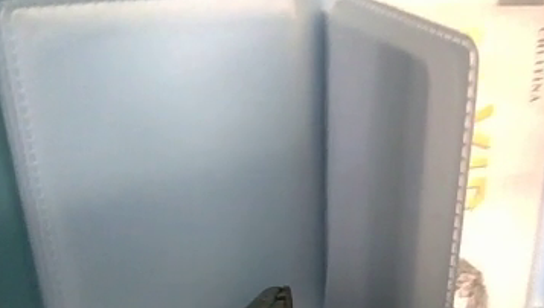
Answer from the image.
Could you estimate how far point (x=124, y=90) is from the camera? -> 141 millimeters
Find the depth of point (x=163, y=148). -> 146 millimeters
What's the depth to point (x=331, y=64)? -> 147 millimeters
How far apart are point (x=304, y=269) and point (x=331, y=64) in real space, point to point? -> 51 millimeters
